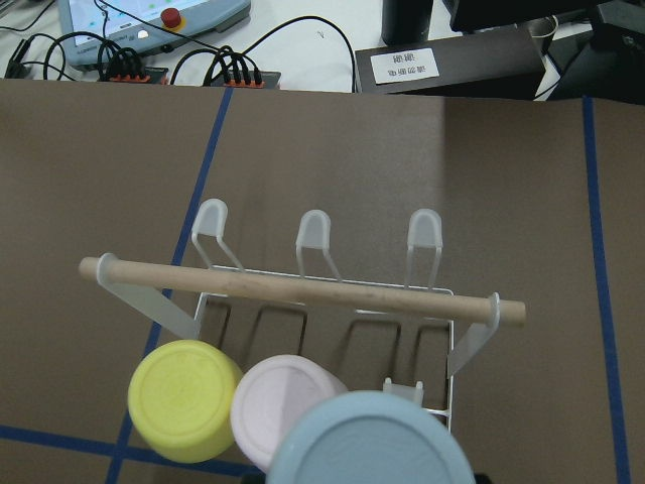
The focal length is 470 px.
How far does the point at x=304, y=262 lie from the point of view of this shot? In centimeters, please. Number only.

45.1

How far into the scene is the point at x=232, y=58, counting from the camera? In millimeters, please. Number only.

627

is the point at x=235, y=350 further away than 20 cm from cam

yep

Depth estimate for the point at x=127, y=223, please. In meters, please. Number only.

0.487

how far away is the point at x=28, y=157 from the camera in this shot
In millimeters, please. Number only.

536

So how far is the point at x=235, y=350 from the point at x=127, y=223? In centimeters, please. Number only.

18.5

